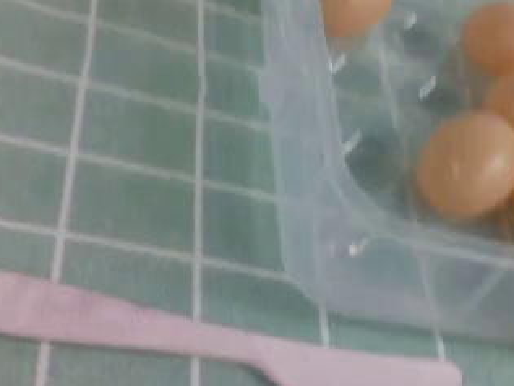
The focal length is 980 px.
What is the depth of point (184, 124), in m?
0.394
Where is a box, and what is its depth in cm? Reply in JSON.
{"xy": [304, 171], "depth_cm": 35.1}
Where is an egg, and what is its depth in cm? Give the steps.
Pixel: (471, 161)
Edge pixels: (430, 206), (511, 124)
Apparent size = sqrt((511 - 430)^2 + (206 - 124)^2) = 115 px
True size: about 4.8 cm
Distance from the camera = focal length * true size / apparent size = 980 * 4.8 / 115 = 40.9 cm
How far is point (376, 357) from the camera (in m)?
0.352
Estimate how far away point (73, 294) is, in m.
0.319
